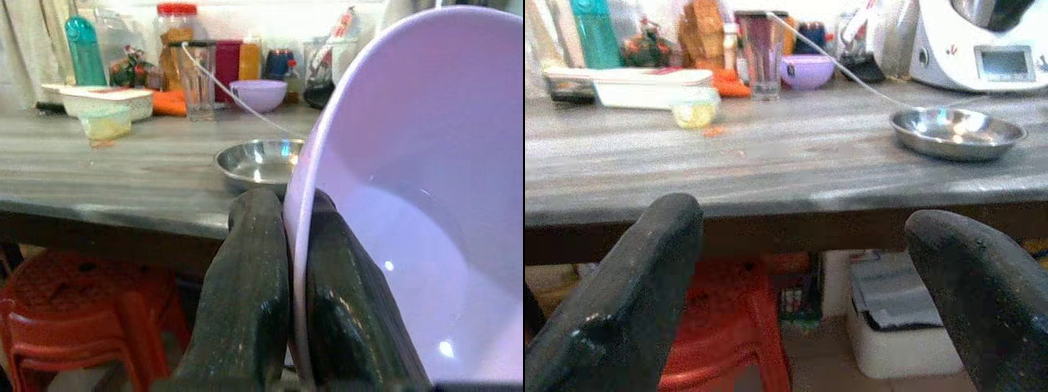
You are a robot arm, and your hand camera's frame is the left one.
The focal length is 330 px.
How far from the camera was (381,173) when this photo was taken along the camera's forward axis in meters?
0.13

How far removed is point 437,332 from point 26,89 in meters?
1.31

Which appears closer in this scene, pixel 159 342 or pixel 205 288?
pixel 205 288

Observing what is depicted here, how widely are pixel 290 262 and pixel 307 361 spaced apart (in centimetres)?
1.9

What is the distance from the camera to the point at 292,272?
2.55 inches

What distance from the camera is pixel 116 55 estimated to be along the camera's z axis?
971mm

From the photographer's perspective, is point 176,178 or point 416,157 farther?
point 176,178

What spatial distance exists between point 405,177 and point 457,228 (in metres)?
0.03

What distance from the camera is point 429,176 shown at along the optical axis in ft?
0.45

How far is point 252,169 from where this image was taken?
0.43 metres

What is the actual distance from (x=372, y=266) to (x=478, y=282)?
0.353 ft

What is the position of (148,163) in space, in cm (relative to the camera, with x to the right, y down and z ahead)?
(-16.1, -3.9, 47.3)

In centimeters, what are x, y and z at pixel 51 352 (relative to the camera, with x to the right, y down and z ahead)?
(-36.1, 27.9, 57.0)

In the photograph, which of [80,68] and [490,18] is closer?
[490,18]

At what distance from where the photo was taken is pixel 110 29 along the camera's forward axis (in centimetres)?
95.6

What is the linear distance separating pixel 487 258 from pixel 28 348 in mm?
704

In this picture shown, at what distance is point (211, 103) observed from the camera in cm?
72.0

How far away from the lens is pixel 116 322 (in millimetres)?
592

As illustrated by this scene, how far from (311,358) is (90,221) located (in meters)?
0.35

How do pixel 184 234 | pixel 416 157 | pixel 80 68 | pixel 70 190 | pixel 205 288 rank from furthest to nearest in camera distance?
1. pixel 80 68
2. pixel 70 190
3. pixel 184 234
4. pixel 416 157
5. pixel 205 288

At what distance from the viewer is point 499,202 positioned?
13.5 cm

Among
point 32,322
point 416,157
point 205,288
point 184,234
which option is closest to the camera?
point 205,288

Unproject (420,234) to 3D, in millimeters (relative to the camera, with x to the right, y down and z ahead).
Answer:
(66, 18, 137)
